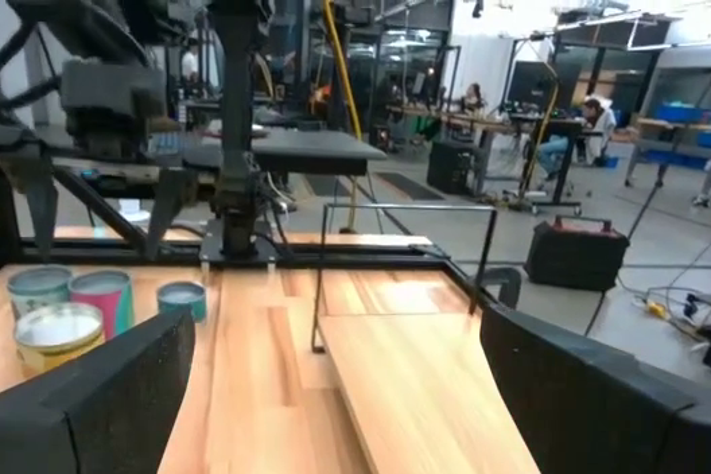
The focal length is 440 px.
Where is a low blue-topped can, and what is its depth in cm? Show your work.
Location: (179, 295)
Edge pixels: (158, 302), (205, 302)
Apparent size = 205 - 158 = 47 px
Physical size: about 5.9 cm
Depth = focal length * physical size / apparent size = 440 * 5.9 / 47 = 55.2 cm
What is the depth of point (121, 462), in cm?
7.2
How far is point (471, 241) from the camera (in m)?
3.251
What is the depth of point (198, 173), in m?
0.359
